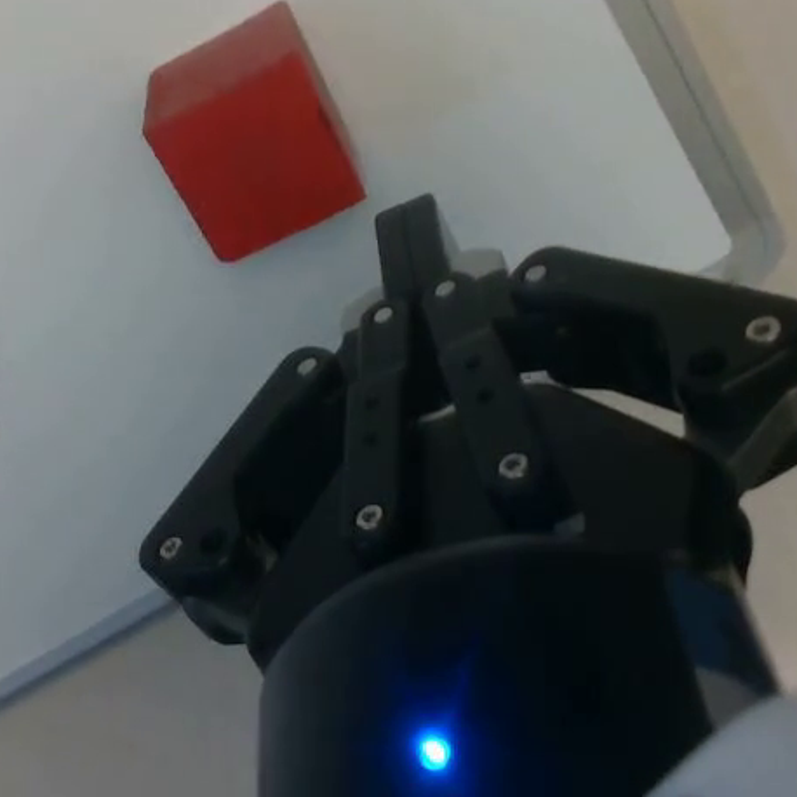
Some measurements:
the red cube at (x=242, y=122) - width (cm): 5
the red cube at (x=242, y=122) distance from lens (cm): 29
